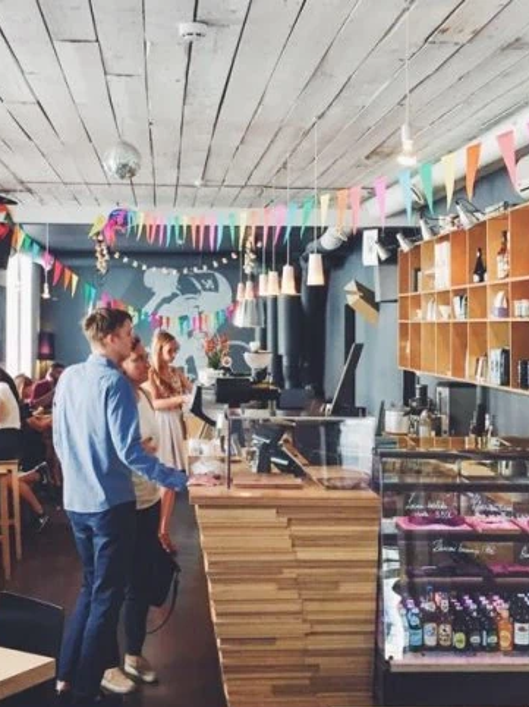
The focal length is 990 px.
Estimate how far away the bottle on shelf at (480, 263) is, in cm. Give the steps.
Endpoints: (482, 248), (477, 283)
Actual size ≈ 21.6 cm
Size in the image = √((482 − 477)² + (283 − 248)²) = 35 px
Distance = focal length × actual size ÷ size in the image = 990 × 21.6 ÷ 35 = 611.0 cm
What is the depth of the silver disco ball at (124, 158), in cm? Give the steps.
Endpoints: (121, 140), (121, 180)
Actual size ≈ 23.3 cm
Size in the image = 180 − 140 = 40 px
Distance = focal length × actual size ÷ size in the image = 990 × 23.3 ÷ 40 = 576.7 cm
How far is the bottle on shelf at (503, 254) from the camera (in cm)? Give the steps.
Endpoints: (501, 231), (502, 279)
Actual size ≈ 25.9 cm
Size in the image = √((502 − 501)² + (279 − 231)²) = 48 px
Distance = focal length × actual size ÷ size in the image = 990 × 25.9 ÷ 48 = 534.2 cm
